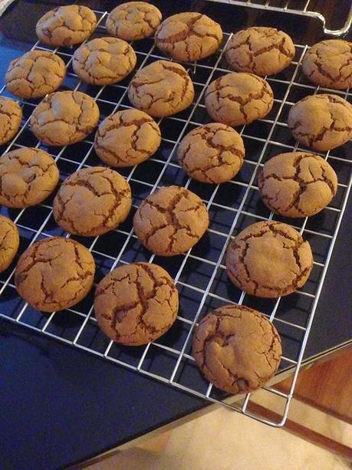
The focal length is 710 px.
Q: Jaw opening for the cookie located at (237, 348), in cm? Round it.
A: 6
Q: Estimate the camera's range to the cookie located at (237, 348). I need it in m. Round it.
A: 0.50
